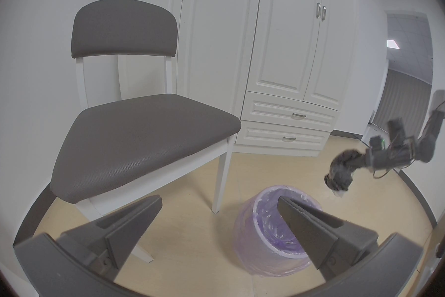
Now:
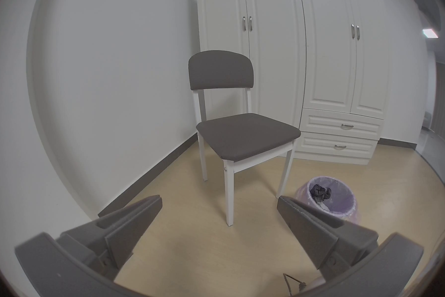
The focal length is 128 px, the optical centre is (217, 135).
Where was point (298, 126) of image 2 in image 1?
[240, 114]
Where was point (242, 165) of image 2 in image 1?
[112, 200]
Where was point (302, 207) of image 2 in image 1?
on the gripper
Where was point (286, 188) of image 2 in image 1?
[225, 196]
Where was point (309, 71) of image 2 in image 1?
[258, 45]
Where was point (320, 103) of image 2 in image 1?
[268, 86]
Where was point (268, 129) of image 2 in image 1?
[181, 118]
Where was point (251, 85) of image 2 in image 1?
[172, 53]
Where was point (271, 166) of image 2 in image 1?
[206, 165]
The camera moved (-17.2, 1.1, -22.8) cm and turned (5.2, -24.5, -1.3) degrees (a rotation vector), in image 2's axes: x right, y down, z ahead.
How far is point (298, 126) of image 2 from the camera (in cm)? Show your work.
Same point in image 1: (240, 114)
Lens distortion: too large to triangulate
Depth: about 89.2 cm
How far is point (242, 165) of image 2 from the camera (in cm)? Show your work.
Same point in image 1: (112, 200)
Lens distortion: too large to triangulate
Depth: about 41.9 cm
